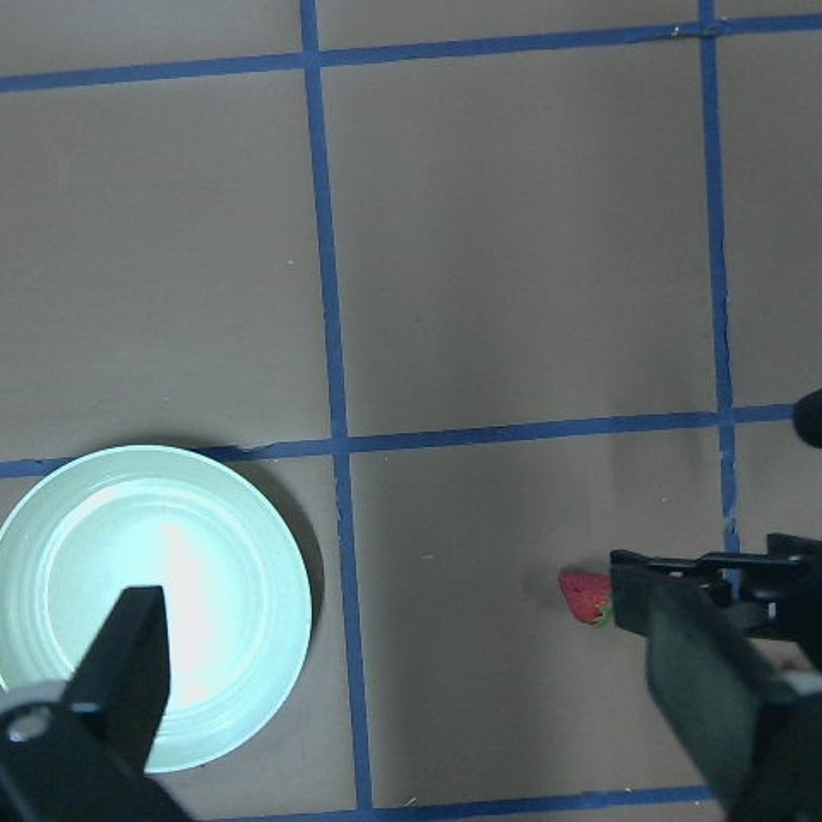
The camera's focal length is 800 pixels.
How big is the gap between the gripper tips and the plate at pixel column 136, row 514? Report lengths in centimeters. Just the number. 36.6
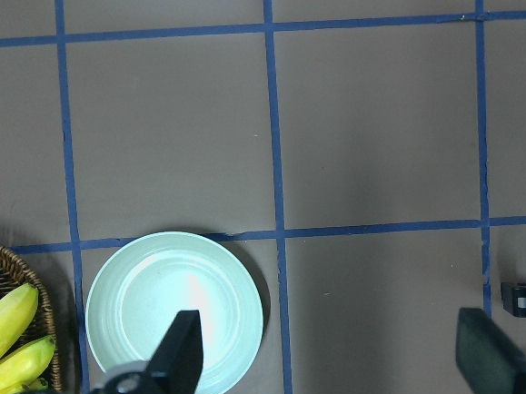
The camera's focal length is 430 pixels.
How big is the gap between the gripper tips and the plate at pixel column 166, row 272? Report lengths in centimeters. Just the number. 37.0
